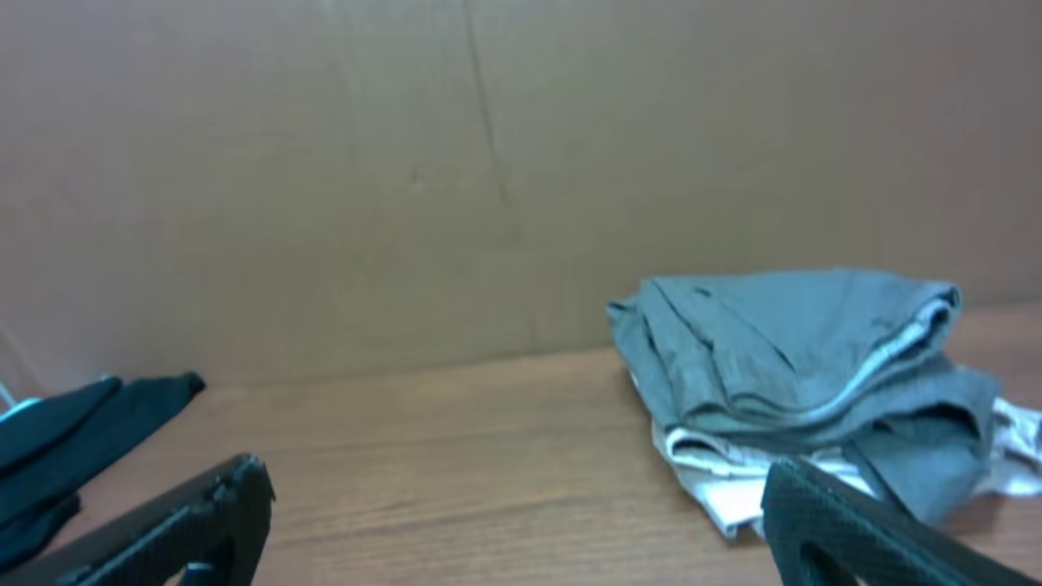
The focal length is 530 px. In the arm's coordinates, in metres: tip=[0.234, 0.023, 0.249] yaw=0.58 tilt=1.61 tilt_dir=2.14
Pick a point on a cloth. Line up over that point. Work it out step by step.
Cloth: pixel (787, 363)
Where the gripper would land: below the image
Offset right in the image ≈ 0.191 m
Offset up in the image ≈ 0.311 m
Image right, in the arm's axes = (cos(yaw), sin(yaw)) = (cos(0.58), sin(0.58)) = (0.836, 0.548)
Image up, in the arm's axes = (-sin(yaw), cos(yaw)) = (-0.548, 0.836)
Move = offset right × image right + offset up × image up = 0.191 × (0.836, 0.548) + 0.311 × (-0.548, 0.836) = (-0.011, 0.365) m
New position = tip + move = (0.234, 0.023) + (-0.011, 0.365) = (0.223, 0.388) m
Length of the move = √((-0.011)² + 0.365²) = 0.365 m
Lined up already (within 0.02 m)? 0.365 ≥ 0.02, so no
